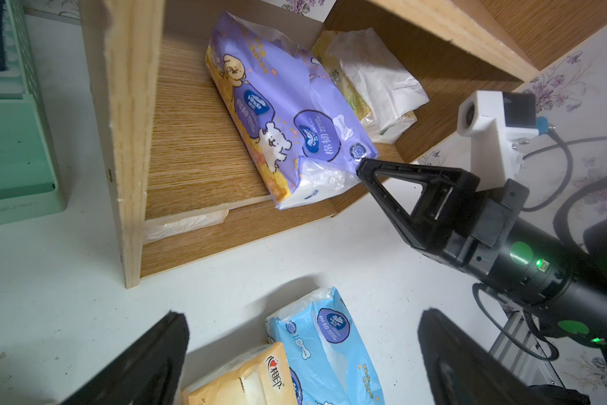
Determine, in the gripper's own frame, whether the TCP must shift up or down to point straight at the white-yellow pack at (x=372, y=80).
Move the gripper up.
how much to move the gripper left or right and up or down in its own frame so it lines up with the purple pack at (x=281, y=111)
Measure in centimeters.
Move 2 centimeters left and 5 centimeters up.
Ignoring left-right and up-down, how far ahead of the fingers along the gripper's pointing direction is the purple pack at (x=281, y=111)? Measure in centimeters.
Approximately 12 centimeters.
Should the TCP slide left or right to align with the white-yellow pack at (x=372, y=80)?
Right, I think.
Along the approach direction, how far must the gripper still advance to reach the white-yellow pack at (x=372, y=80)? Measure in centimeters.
I'd say 20 centimeters.
